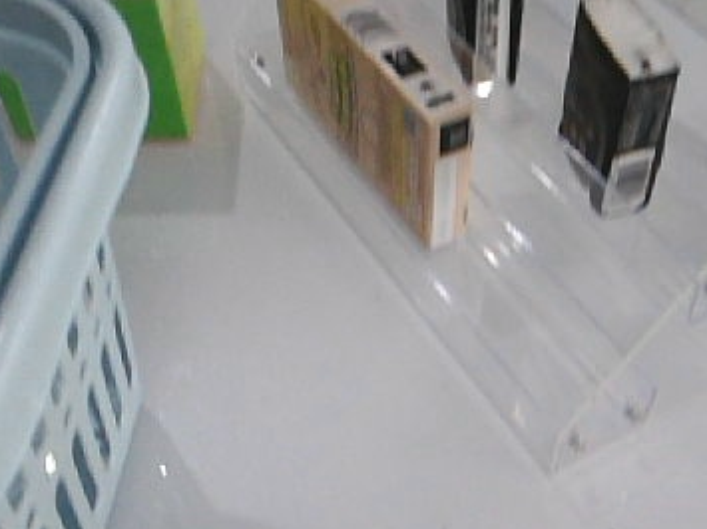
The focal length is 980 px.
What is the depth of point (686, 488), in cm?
43.1
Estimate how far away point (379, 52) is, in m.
0.453
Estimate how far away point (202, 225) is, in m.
0.498
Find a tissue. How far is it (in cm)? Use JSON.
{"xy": [618, 128], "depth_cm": 37.7}
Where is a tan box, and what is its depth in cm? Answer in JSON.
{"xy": [371, 94], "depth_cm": 46.5}
